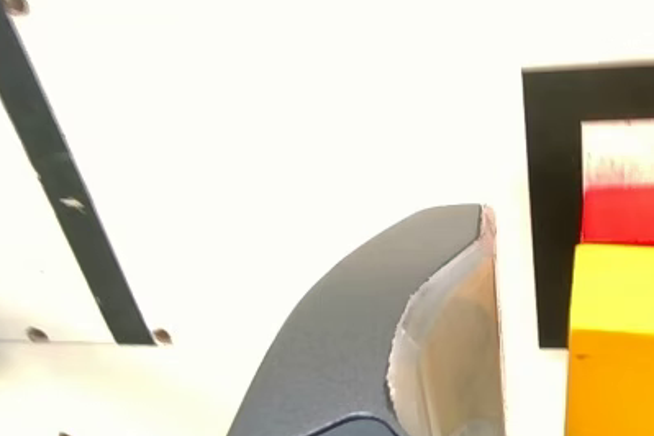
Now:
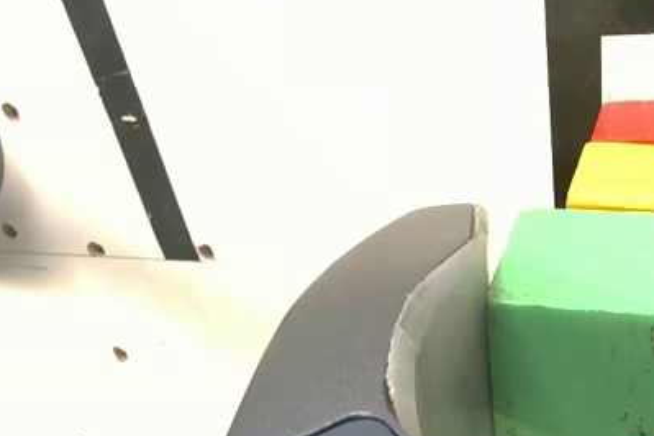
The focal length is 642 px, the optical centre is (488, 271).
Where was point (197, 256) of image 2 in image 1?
[152, 340]
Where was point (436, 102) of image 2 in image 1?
[409, 187]
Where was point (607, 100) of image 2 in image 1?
[589, 186]
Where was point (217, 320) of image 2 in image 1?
[175, 403]
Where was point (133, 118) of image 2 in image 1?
[76, 202]
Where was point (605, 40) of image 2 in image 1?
[585, 125]
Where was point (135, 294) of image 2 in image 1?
[82, 379]
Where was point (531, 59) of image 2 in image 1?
[509, 145]
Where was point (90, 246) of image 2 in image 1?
[31, 332]
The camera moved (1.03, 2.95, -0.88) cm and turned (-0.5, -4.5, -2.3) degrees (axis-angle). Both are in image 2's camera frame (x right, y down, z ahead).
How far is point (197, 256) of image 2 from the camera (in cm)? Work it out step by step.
In image 1: (152, 340)
Lens distortion: small
Without the rotation = (152, 340) rotated by (0.5, 4.5, 2.3) degrees = (212, 320)
Disparity in y = 320 - 256 = 64 px
Pixels from centre = 320 - 271 = 49 px
Depth = (focal length · move down - pixels from centre · move ahead) / disparity = (642 · 2.95 - 49 · (-0.88)) / 64 = (1893.9 - (-43.12)) / 64 = 1937.02 / 64 = 30.3 cm
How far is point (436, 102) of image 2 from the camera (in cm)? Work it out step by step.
In image 1: (409, 187)
Lens distortion: small
Without the rotation = (409, 187) rotated by (0.5, 4.5, 2.3) degrees = (463, 180)
Disparity in y = 180 - 102 = 78 px
Pixels from centre = 180 - 271 = -91 px
Depth = (focal length · move down - pixels from centre · move ahead) / disparity = (642 · 2.95 - (-91) · (-0.88)) / 78 = (1893.9 - 80.08) / 78 = 1813.82 / 78 = 23.3 cm
